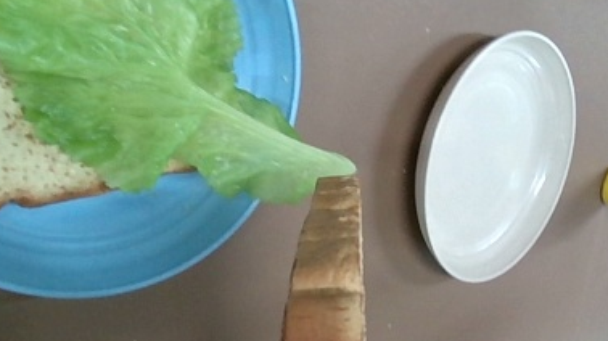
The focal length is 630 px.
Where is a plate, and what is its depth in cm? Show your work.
Position in the image: (496, 152)
Opposite edges: (454, 276), (535, 33)
Size in the image = √((535 - 454)² + (276 - 33)²) = 256 px
Real size ≈ 19.8 cm
Distance = focal length · real size / size in the image = 630 · 19.8 / 256 = 48.7 cm
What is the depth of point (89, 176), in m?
0.273
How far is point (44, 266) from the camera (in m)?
0.280
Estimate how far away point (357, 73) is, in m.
0.395
